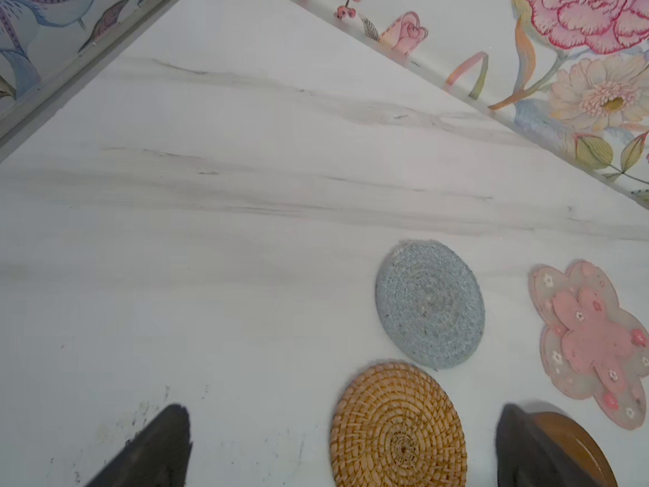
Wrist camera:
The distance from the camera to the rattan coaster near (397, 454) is 27.7 cm.
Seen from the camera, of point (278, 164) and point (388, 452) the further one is point (278, 164).
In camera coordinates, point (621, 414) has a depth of 34.8 cm.
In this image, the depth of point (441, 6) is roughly 44.0 cm.
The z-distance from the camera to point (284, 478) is 25.4 cm.
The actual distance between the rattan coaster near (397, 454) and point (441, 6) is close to 45.4 cm.
